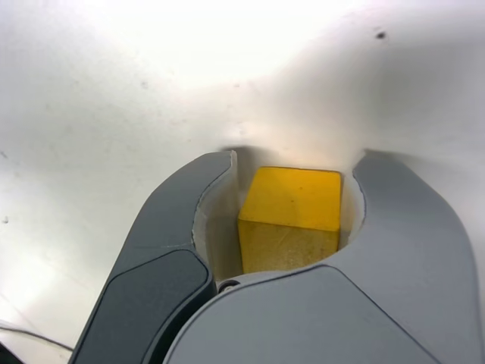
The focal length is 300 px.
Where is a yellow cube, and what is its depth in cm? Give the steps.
Position in the image: (289, 221)
Edges: (238, 219), (339, 219)
Apparent span = 339 − 238 = 101 px
Actual span ≈ 3.9 cm
Depth = focal length × actual span ÷ apparent span = 300 × 3.9 ÷ 101 = 11.6 cm
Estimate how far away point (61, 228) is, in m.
0.23
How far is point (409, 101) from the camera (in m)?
0.12
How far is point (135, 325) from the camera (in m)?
0.06
